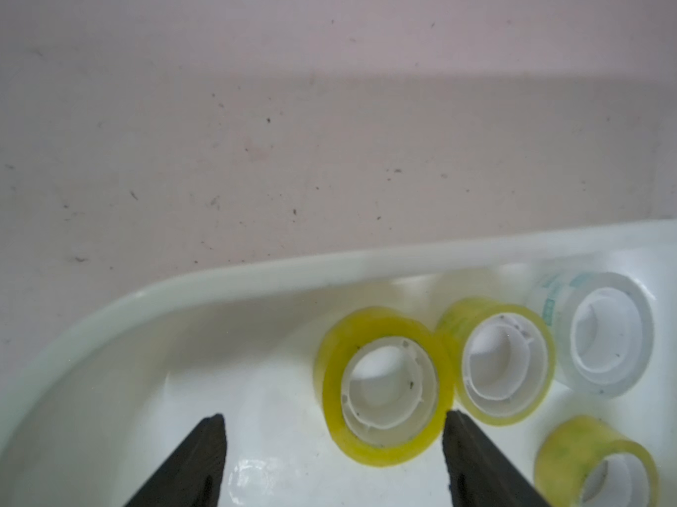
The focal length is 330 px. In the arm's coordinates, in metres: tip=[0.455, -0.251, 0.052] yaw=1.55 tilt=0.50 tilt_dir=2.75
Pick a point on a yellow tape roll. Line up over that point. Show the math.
Yellow tape roll: pixel (576, 469)
Where the gripper would land: (326, 408)
Gap right in the image ≈ 0.104 m
Gap up in the image ≈ -0.036 m
Image right, in the arm's axes = (cos(yaw), sin(yaw)) = (cos(1.55), sin(1.55)) = (0.021, 1.000)
Image up, in the arm's axes = (-sin(yaw), cos(yaw)) = (-1.000, 0.021)
Move = gap right * image right + gap up * image up = 0.104 * (0.021, 1.000) + (-0.036) * (-1.000, 0.021) = (0.038, 0.103) m
New position = tip + move = (0.455, -0.251) + (0.038, 0.103) = (0.493, -0.148) m
Length of the move = sqrt(0.038^2 + 0.103^2) = 0.110 m
Already lined up (within 0.02 m)? 0.110 >= 0.02, so no
